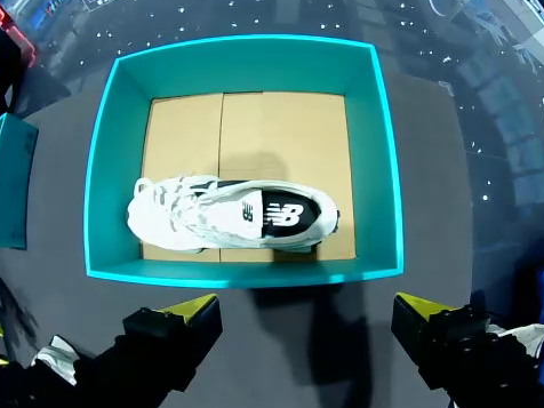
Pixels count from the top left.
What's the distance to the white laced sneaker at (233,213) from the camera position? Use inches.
10.5 inches
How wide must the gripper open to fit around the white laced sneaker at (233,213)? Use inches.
3.0 inches
